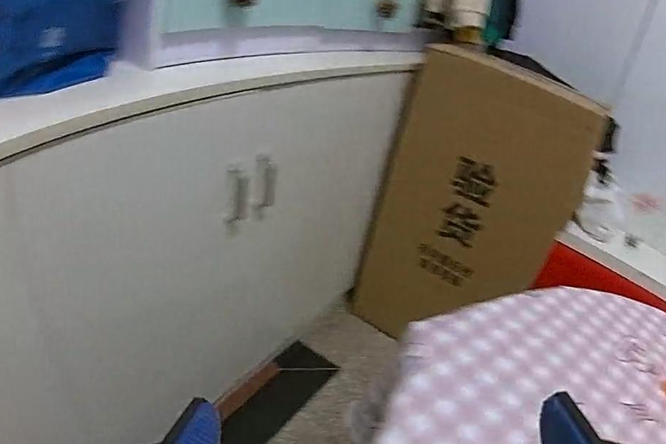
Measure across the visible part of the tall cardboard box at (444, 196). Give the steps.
True size ≈ 46.3 cm
Opposite edges: (383, 172), (555, 240)
Size in the image = √((555 - 383)² + (240 - 172)²) = 185 px
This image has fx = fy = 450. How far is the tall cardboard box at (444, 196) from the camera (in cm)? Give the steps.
Distance from the camera = focal length × true size / size in the image = 450 × 46.3 / 185 = 112.6 cm
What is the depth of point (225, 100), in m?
0.554
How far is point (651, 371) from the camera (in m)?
0.370
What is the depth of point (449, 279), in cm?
117.0
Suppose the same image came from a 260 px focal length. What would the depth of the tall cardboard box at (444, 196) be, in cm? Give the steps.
Distance from the camera = focal length × true size / size in the image = 260 × 46.3 / 185 = 65.1 cm
